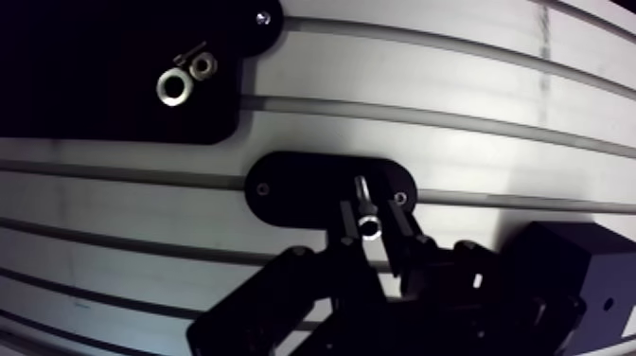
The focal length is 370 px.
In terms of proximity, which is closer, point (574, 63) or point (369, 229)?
point (369, 229)

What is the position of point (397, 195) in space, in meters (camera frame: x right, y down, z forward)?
(0.056, 0.008, 0.215)

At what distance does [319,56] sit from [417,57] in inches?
2.41

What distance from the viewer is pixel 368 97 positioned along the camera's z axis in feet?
0.70

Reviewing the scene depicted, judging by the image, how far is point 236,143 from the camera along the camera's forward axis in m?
0.22

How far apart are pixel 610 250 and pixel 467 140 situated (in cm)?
12.5

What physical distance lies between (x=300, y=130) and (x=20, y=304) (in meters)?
0.30

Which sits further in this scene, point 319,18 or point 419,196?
point 419,196

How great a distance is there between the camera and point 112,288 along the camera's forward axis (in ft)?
0.79

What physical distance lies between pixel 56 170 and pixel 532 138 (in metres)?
0.35

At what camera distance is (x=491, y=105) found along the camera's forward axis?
0.697 feet

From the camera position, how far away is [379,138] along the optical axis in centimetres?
21.8

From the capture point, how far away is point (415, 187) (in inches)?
8.50

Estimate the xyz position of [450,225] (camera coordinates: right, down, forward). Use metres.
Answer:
(0.098, 0.030, 0.230)

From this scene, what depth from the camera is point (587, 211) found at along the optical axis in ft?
0.76

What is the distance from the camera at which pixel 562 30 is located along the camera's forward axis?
20.0 centimetres

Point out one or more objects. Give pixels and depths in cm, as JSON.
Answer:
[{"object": "nut", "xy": [203, 63], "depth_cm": 20.3}, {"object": "larger black tray", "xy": [114, 103], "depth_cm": 20.6}, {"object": "silver washer", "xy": [172, 84], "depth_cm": 20.5}, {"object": "black oval holder plate", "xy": [288, 185], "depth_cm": 21.0}]

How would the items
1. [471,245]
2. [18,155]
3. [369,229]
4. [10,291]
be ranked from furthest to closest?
[10,291] > [18,155] > [369,229] > [471,245]
